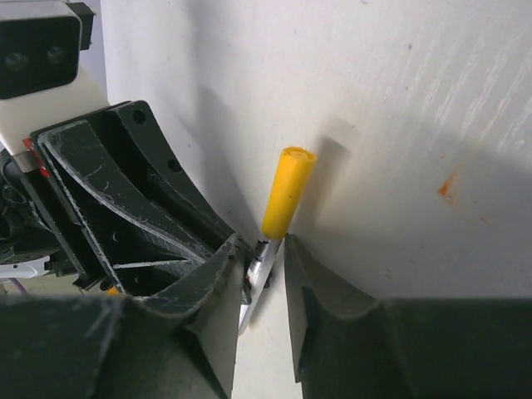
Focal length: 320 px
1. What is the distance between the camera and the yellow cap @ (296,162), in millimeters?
108
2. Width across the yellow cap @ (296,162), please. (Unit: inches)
0.4
